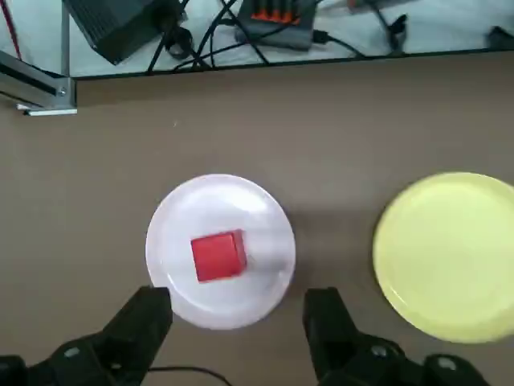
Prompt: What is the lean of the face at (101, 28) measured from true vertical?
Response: 88 deg

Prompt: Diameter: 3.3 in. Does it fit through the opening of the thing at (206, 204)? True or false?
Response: true

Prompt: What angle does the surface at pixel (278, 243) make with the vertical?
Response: 74 deg

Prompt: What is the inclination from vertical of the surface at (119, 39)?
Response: 1 deg

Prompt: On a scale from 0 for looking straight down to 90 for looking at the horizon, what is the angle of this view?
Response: 7 deg

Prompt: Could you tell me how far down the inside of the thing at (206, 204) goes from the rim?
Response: 0.6 in

